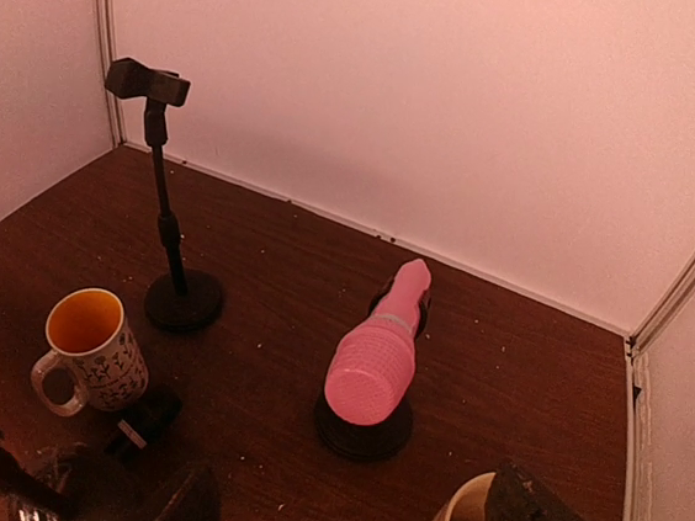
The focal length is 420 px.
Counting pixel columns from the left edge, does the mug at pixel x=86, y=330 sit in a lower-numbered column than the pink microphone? Yes.
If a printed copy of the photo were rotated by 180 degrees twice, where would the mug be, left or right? Left.
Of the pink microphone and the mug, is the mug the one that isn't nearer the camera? Yes.
